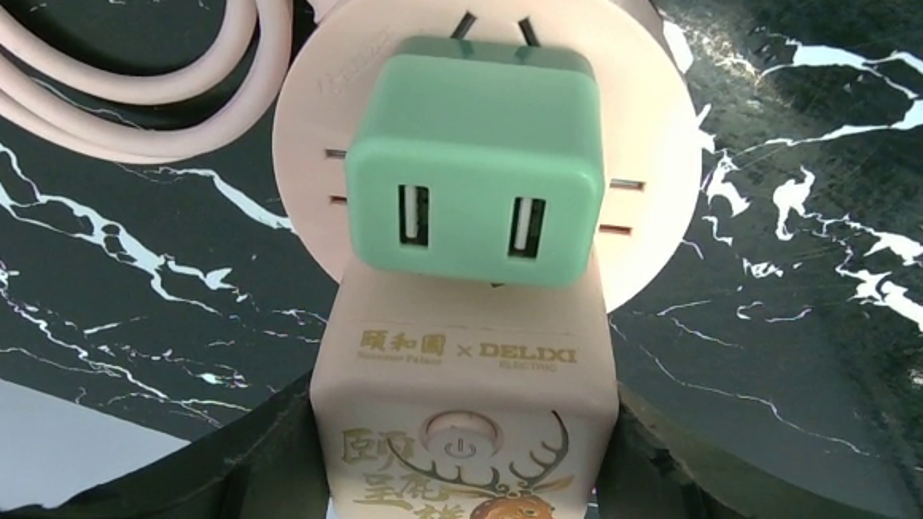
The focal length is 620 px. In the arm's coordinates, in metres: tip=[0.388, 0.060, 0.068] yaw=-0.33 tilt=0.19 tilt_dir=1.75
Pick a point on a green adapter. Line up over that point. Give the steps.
Green adapter: pixel (475, 159)
Where the gripper would land: (467, 385)
Gap right in the picture: about 0.003 m
Gap up in the picture: about 0.069 m
Picture right, in the arm's axes = (cos(yaw), sin(yaw)) = (cos(-0.33), sin(-0.33)) = (0.946, -0.324)
Picture up, in the arm's axes = (-sin(yaw), cos(yaw)) = (0.324, 0.946)
Move = gap right * picture right + gap up * picture up = 0.003 * (0.946, -0.324) + 0.069 * (0.324, 0.946) = (0.025, 0.064) m
New position = tip + move = (0.388, 0.060) + (0.025, 0.064) = (0.413, 0.124) m
Length of the move = sqrt(0.025^2 + 0.064^2) = 0.069 m
Lined up before the move (within 0.02 m)? 0.069 >= 0.02, so no
